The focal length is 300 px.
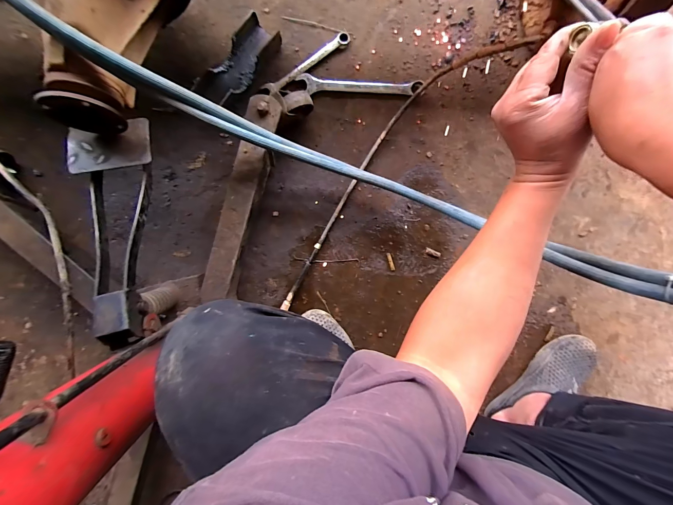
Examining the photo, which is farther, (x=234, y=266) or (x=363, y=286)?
(x=363, y=286)

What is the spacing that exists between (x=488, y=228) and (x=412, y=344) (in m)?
0.15

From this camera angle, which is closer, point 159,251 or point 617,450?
point 617,450

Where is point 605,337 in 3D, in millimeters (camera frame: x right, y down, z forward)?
(586, 184, 662)

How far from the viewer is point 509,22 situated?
60.2cm

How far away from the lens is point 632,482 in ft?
1.10

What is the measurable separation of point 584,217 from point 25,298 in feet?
3.83

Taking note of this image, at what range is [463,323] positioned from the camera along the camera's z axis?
305mm

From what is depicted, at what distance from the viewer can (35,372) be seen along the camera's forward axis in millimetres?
636

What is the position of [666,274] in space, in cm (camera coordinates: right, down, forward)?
(36.2, 2.5, 33.5)

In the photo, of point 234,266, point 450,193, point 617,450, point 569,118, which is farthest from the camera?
point 450,193

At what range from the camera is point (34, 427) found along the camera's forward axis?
0.24 metres

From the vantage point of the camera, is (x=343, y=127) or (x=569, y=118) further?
(x=343, y=127)

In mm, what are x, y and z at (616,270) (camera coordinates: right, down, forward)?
(345, 22, 376)

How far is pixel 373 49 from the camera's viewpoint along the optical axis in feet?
1.97

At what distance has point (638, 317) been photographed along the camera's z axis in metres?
0.66

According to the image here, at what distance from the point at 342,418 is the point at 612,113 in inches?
11.87

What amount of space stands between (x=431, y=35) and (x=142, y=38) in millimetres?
512

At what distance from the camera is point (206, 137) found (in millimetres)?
599

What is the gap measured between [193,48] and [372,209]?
0.47 metres

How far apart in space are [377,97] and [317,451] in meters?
0.60

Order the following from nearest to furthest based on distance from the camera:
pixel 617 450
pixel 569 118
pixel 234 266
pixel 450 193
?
pixel 569 118
pixel 617 450
pixel 234 266
pixel 450 193

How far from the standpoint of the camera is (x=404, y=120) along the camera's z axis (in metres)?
0.61
